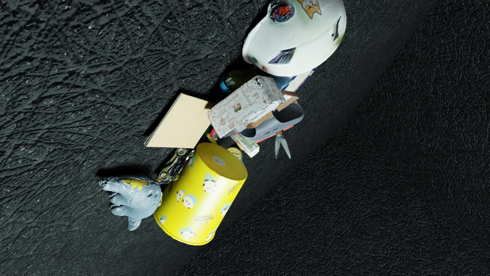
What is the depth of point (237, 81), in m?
0.890
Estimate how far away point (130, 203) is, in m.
0.893
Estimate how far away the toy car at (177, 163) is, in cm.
101.7
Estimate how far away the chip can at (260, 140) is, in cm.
128.9
